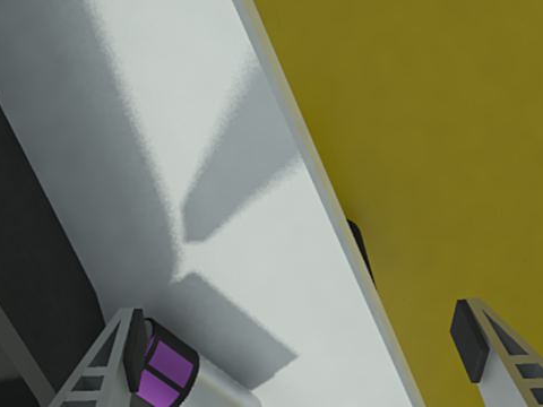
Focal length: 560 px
Q: the spot at pixel (264, 234) further from lens than the spot at pixel (411, 88)
Yes or no?
A: No.
Q: Which one's nearer, the spot at pixel (367, 97) or the battery @ (184, 377)?
A: The battery @ (184, 377).
Q: Can you tell how far the spot at pixel (416, 296) is from the camera?
A: 1.01 meters.
